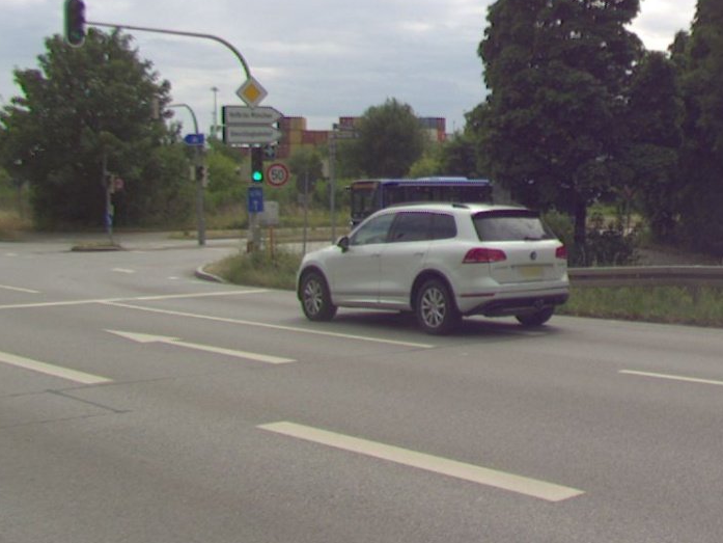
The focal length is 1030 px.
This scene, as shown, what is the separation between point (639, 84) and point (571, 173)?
9.72 feet

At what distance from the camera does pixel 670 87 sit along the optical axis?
2719 cm

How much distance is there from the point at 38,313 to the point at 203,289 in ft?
20.1

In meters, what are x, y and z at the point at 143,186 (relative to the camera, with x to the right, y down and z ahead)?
(-11.33, -4.57, 59.94)

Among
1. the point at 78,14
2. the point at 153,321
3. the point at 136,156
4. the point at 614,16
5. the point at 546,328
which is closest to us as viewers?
the point at 546,328

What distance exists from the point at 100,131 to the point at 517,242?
4770 cm

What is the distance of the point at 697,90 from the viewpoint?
2759 centimetres

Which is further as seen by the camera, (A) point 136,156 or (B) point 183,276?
(A) point 136,156

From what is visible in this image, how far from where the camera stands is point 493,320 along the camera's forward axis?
41.2 ft

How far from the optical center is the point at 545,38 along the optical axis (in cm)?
2695

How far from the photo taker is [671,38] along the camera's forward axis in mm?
42253

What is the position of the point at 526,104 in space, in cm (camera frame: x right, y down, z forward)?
(435, -428, 2702)

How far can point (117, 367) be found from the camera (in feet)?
38.3

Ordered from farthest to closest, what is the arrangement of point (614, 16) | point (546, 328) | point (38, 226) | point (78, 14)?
point (38, 226) > point (614, 16) > point (78, 14) > point (546, 328)

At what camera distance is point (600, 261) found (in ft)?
40.0

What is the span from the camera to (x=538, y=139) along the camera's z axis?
26.8 m

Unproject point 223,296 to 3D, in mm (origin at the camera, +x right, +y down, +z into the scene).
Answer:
(-2689, 478, 22497)

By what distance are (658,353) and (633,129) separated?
17130mm

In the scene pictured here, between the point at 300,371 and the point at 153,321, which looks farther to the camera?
the point at 153,321

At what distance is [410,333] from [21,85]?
46.8m

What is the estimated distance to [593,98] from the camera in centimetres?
2583

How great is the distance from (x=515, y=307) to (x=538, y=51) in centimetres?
1626

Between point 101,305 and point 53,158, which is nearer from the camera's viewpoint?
point 101,305
